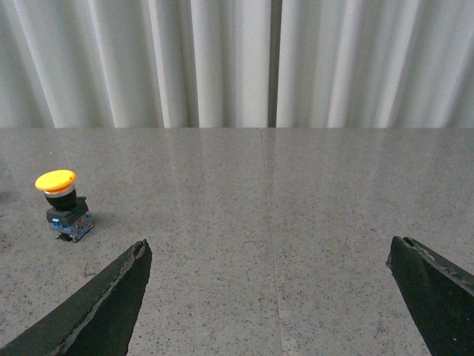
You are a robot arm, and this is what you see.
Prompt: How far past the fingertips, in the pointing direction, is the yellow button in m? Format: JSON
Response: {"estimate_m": 0.192}

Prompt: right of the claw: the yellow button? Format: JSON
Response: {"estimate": false}

